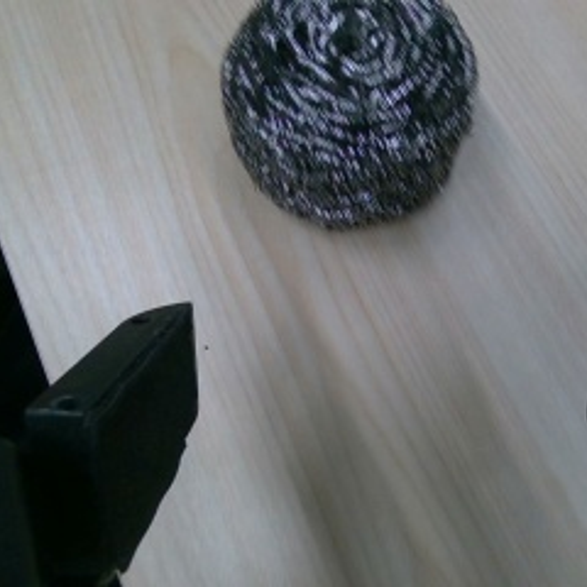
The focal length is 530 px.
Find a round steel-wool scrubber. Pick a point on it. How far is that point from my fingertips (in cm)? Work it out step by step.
Where the fingertips would meet: pixel (383, 324), depth ≈ 11.2 cm
Round steel-wool scrubber: pixel (350, 103), depth ≈ 11.7 cm
Forward = object depth - fingertip depth = 11.7 - 11.2 = 0.5 cm
Right of the fingertips ≈ -0.7 cm
Down from the fingertips ≈ -4.8 cm
Total distance = √(forward² + right² + down²) = √(0.5² + (-0.7)² + (-4.8)²) = 4.9 cm
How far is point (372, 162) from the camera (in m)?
0.122
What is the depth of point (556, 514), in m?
0.131
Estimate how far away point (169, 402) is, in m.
0.081
